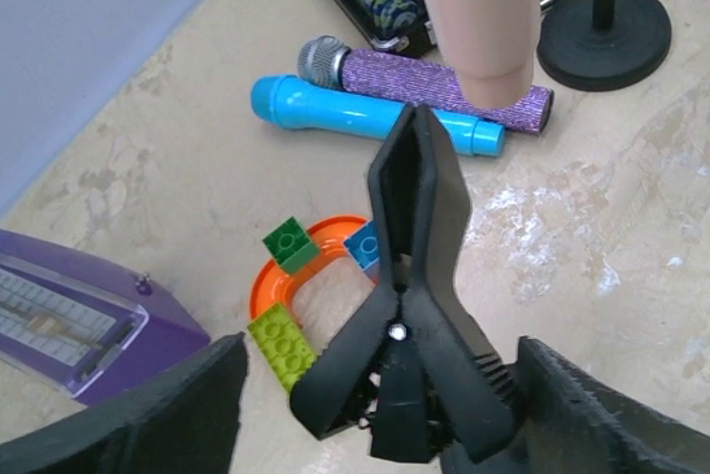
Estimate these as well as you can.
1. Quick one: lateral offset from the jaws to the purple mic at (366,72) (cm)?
3.0cm left
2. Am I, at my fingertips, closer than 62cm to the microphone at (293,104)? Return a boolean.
True
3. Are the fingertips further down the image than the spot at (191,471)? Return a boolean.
False
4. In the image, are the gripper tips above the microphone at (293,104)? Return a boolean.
False
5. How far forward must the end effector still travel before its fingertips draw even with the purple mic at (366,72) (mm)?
364mm
